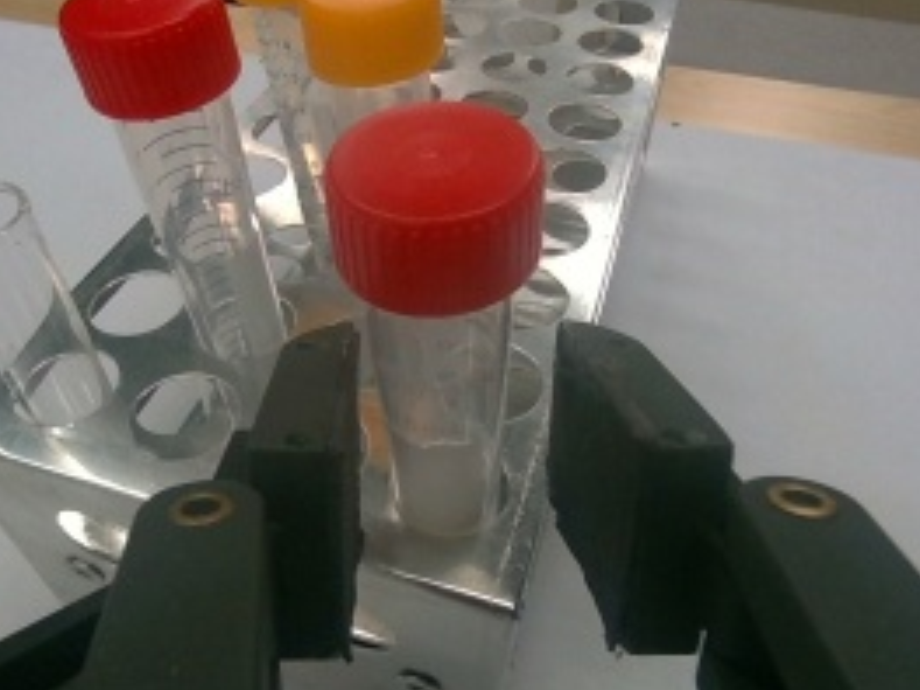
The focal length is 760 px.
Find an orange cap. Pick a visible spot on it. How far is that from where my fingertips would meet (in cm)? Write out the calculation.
Where the fingertips would meet: at (461, 440), depth: about 11.2 cm
Orange cap: at (372, 15), depth: about 10.4 cm
Ahead = object depth - fingertip depth = 10.4 - 11.2 = -0.8 cm
Right of the fingertips: about -1.3 cm
Down from the fingertips: about -5.9 cm
Distance = sqrt(ahead^2 + right^2 + down^2) = sqrt((-0.8)^2 + (-1.3)^2 + (-5.9)^2) = 6.1 cm
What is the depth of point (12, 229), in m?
0.103
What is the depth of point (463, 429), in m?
0.089
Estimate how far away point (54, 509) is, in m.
0.133
